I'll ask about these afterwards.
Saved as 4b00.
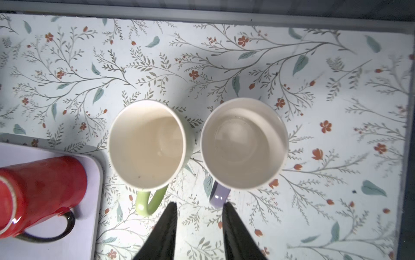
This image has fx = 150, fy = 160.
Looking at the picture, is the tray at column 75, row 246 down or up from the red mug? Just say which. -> down
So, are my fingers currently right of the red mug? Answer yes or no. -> yes
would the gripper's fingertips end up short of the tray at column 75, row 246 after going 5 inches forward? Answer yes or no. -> no
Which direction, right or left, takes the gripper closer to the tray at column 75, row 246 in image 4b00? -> left
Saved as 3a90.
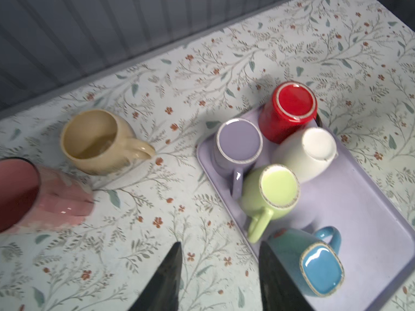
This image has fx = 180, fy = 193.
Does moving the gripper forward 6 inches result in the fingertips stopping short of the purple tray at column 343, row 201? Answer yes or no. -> yes
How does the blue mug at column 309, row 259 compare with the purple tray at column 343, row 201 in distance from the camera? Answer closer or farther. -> closer
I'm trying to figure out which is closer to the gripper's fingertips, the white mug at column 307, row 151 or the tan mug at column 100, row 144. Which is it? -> the white mug
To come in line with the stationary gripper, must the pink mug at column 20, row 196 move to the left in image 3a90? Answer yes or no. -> no
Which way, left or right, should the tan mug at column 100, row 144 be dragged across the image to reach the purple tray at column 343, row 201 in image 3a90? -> right
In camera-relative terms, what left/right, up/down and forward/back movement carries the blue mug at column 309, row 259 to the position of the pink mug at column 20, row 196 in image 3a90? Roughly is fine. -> left by 16 inches, up by 2 inches, forward by 2 inches
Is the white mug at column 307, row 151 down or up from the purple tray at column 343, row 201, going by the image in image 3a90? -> up
